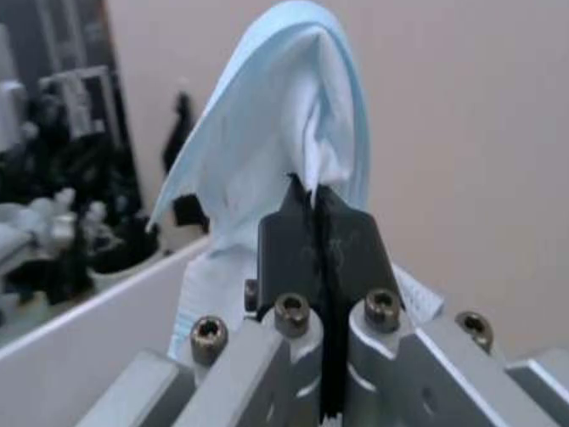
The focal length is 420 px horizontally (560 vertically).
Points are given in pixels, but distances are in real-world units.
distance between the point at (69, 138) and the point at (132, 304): 52 in
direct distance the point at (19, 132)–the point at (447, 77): 71 in
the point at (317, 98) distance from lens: 5 in
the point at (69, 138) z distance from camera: 73 in
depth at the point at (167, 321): 33 in
